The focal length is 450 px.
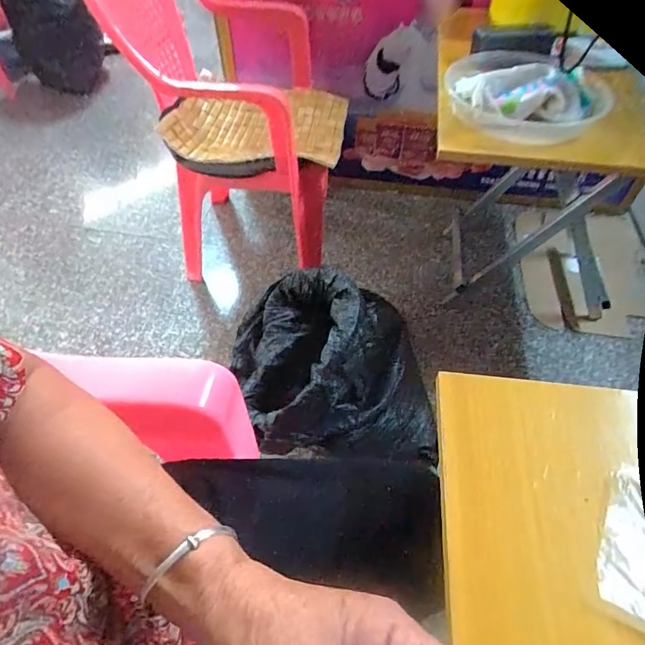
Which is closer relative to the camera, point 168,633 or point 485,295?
point 168,633

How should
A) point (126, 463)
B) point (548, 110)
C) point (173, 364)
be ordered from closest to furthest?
point (126, 463)
point (173, 364)
point (548, 110)

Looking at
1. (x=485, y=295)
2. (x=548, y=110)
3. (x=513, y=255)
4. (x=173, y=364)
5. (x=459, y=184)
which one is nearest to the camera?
(x=173, y=364)

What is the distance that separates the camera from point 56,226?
1326 mm

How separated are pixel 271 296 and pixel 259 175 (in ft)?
0.839

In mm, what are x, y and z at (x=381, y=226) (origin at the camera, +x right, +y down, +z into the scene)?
(171, -280, 1299)

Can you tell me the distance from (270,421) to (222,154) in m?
0.584

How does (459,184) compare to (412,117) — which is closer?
(412,117)

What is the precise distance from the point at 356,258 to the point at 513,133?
2.063 ft

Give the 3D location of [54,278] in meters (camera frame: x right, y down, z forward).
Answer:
(-0.705, -0.116, 1.174)

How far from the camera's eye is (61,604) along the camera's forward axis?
0.730 ft

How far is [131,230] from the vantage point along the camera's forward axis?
132.3 cm

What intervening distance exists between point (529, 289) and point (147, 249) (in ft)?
3.375

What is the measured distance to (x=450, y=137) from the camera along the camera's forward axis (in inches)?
24.68

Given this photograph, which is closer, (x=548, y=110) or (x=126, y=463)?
(x=126, y=463)

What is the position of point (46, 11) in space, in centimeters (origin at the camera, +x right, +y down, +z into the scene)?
(-118.4, -133.4, 191.8)

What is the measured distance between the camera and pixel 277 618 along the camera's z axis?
0.187 metres

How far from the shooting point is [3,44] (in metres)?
2.111

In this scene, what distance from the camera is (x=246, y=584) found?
0.673ft

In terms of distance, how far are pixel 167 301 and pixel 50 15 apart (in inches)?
67.11

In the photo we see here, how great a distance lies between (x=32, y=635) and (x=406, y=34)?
4.105ft

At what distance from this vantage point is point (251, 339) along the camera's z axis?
0.840 metres

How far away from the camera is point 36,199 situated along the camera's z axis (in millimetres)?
1409
